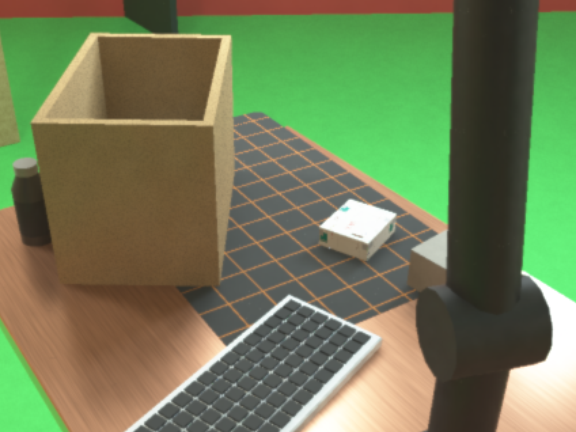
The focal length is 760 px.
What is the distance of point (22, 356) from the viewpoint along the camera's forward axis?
0.849 m

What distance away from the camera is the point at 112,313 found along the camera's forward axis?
906 mm

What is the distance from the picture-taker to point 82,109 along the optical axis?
1.004 meters

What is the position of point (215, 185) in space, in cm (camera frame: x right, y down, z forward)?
(-8.4, -3.5, 87.7)

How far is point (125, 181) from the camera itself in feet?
2.870

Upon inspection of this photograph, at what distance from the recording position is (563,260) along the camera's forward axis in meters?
2.450

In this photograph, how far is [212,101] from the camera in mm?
894

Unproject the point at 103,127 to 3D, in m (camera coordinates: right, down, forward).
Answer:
(-0.202, -0.098, 0.839)

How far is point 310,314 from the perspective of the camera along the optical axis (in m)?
0.883

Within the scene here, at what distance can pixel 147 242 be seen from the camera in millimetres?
919

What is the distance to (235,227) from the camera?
3.508ft
